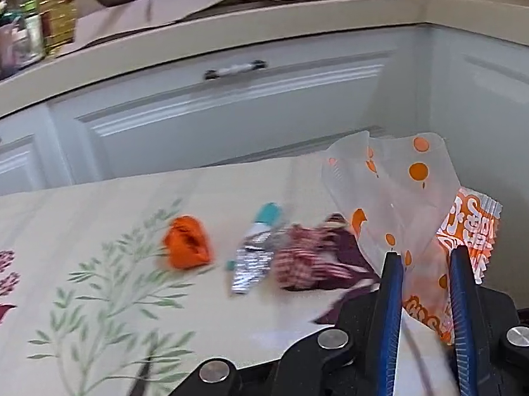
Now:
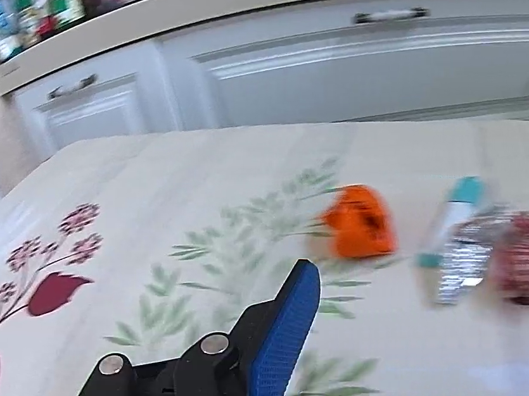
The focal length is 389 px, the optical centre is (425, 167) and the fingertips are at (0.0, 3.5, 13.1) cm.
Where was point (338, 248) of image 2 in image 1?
[172, 262]
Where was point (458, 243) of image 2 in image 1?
[246, 250]
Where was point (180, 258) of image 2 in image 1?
[74, 281]
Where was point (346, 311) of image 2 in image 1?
[177, 303]
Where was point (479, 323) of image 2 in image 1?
[261, 304]
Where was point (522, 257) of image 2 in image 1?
[286, 257]
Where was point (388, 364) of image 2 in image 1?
[201, 334]
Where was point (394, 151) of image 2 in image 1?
[224, 188]
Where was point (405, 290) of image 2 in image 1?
[217, 287]
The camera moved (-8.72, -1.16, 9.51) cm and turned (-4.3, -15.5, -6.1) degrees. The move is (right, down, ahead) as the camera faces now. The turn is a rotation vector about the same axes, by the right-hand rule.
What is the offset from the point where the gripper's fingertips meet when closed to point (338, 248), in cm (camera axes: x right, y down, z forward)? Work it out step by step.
Match in image 1: (172, 262)
Lens distortion: too large to triangulate
Depth by eye ~ 23.3 cm
Right of the camera ~ -5.4 cm
Down from the camera ~ 5.1 cm
Offset = (right, down, depth) - fingertips = (-5.4, 5.1, 23.3) - (0.0, 3.5, 13.1) = (-5.4, 1.6, 10.2) cm
Between the fingers? no
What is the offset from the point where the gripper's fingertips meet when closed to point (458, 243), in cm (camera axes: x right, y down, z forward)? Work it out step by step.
Match in image 1: (246, 250)
Lens distortion: too large to triangulate
Depth by eye ~ 22.9 cm
Right of the camera = (x - centre x) * depth / focal length = (458 - 425) * 22.9 / 389 = 1.9 cm
Down from the camera = (y - centre y) * depth / focal length = (243 - 167) * 22.9 / 389 = 4.5 cm
Offset = (right, down, depth) - fingertips = (1.9, 4.5, 22.9) - (0.0, 3.5, 13.1) = (1.9, 1.0, 9.8) cm
Between the fingers? no
